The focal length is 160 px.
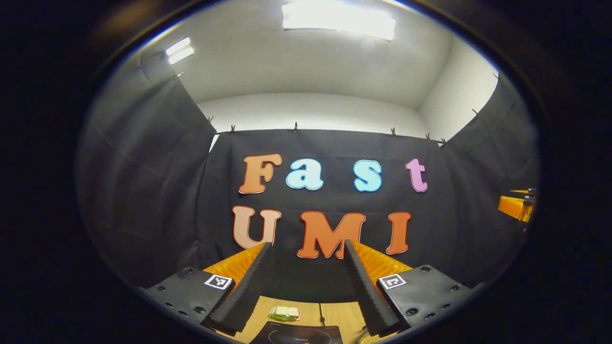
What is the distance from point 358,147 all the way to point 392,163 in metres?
0.273

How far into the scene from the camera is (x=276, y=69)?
6.718 feet

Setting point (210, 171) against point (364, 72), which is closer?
point (210, 171)

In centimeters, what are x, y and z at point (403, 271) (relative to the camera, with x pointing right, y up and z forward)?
(7.1, -8.1, 7.0)

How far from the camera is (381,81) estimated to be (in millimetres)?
1961

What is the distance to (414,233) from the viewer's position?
627 millimetres

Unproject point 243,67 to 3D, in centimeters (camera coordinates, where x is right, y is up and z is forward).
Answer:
(-113.0, 218.2, 191.4)

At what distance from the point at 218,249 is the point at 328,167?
0.907 m

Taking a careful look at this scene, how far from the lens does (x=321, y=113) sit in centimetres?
244.2

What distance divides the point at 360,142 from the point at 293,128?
554mm

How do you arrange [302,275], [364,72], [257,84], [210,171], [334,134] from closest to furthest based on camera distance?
[302,275] → [210,171] → [334,134] → [364,72] → [257,84]

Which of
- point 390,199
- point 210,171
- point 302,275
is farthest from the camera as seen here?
point 210,171

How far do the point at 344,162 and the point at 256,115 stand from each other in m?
2.244

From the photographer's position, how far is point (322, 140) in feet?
3.544

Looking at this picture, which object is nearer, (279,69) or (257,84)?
(279,69)

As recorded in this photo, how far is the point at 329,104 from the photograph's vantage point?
2.494 metres

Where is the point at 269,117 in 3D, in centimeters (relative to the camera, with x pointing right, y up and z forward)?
(-64.3, 114.1, 247.6)

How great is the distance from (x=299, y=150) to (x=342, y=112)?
185.0cm

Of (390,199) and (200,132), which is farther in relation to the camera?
(200,132)

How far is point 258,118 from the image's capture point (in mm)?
2478

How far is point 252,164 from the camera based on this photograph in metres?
0.999

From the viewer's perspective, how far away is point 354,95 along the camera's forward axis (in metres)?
2.550

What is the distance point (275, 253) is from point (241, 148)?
35.28 inches
